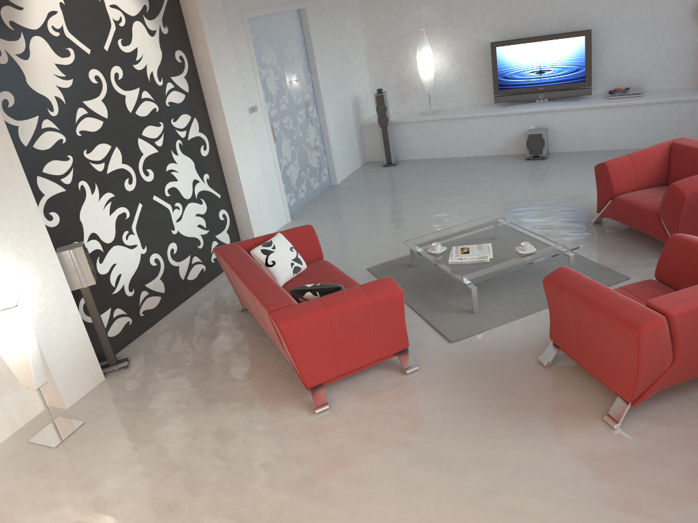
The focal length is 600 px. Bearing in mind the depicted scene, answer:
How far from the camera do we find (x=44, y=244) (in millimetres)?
4412

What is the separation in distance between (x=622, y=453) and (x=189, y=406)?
9.41ft

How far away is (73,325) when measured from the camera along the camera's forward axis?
4.66 m

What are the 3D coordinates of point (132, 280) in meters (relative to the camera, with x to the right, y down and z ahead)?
(-1.95, 0.17, 5.45)

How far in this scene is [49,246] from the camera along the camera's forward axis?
4.45 meters

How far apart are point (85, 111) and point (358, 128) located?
5.32 m

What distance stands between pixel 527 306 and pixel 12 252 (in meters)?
3.86

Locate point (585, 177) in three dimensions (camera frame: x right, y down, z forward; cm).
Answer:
(293, -104, 749)

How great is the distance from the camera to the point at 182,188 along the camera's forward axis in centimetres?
600

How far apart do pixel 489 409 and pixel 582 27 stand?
21.8 feet

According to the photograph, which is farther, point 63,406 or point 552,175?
point 552,175

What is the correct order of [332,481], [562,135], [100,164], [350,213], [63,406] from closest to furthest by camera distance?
[332,481]
[63,406]
[100,164]
[350,213]
[562,135]

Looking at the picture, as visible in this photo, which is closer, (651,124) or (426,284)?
(426,284)

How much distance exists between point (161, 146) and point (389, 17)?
17.0ft

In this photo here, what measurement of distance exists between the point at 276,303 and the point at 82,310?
1.96m

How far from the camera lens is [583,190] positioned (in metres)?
7.09

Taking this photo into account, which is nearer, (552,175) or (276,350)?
(276,350)

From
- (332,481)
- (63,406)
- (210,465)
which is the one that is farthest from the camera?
(63,406)

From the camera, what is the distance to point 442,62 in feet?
30.7

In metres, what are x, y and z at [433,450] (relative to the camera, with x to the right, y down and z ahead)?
(0.50, 1.12, 3.57)

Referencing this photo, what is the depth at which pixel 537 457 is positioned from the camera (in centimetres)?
338

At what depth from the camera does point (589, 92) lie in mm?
8482

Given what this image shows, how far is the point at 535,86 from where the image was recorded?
8.74m
